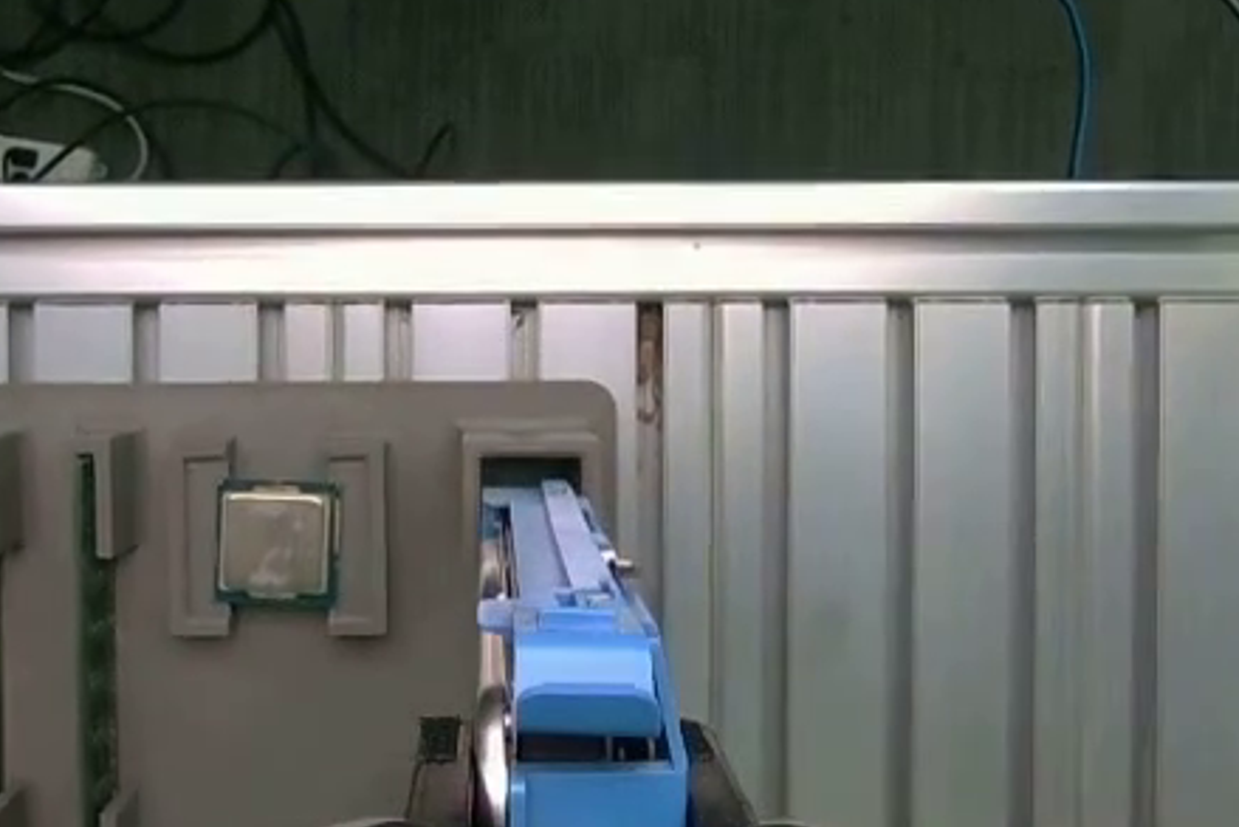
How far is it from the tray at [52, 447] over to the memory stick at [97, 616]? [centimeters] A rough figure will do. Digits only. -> 5
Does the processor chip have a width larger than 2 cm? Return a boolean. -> true
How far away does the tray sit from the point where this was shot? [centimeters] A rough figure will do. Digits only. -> 35
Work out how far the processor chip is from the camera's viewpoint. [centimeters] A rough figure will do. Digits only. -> 33
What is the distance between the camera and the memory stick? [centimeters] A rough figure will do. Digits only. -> 33
